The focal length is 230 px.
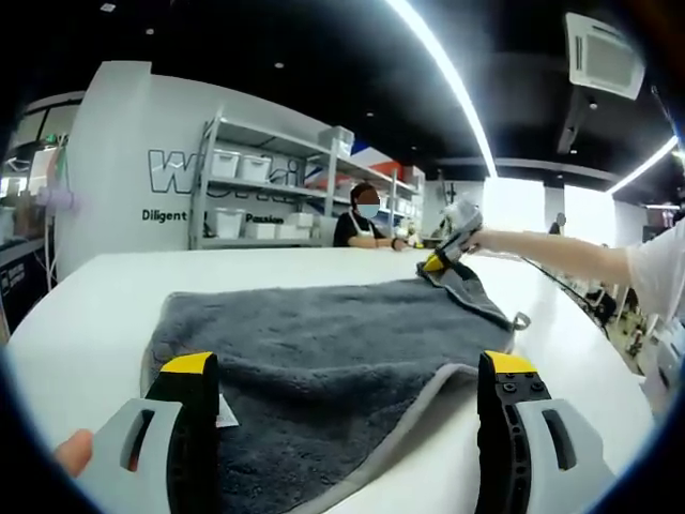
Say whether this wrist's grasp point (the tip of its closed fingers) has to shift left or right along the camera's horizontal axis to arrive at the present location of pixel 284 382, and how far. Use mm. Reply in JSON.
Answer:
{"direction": "left", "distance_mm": 39}

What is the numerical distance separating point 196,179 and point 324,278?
2313 mm

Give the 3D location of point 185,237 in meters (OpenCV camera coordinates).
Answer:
(-1.760, -0.219, 2.020)

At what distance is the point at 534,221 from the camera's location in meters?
4.273

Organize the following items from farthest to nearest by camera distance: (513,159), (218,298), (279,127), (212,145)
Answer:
(513,159) → (279,127) → (212,145) → (218,298)

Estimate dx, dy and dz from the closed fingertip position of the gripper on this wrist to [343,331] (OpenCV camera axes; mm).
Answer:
(-2, 32, 119)

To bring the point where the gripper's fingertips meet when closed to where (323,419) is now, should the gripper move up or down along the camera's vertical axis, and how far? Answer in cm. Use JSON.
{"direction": "down", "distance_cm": 4.9}

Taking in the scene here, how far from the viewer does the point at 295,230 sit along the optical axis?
2498 millimetres

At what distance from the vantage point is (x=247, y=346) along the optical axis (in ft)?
0.607

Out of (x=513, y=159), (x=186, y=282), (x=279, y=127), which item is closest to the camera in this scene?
(x=186, y=282)

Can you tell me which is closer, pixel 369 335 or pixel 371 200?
pixel 369 335

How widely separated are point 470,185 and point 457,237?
643.0 centimetres

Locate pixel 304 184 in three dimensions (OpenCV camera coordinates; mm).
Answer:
(-615, -1051, 3143)

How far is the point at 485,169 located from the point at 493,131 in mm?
2164

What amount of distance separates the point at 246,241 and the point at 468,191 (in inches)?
235.22

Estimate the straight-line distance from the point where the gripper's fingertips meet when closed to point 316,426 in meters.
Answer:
0.056

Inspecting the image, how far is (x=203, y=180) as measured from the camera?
1548 mm

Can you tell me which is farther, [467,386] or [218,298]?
[218,298]

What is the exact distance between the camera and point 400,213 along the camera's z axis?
4265 mm

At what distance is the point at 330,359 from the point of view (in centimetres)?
18.9

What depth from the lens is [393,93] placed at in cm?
254.6

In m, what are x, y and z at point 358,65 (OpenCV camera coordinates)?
(0.130, -2.248, 1.965)

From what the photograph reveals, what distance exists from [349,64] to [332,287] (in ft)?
9.061

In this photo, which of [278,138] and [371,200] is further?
[278,138]

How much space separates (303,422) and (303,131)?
3582mm

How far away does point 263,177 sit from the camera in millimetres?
2032

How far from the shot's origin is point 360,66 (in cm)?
198.1
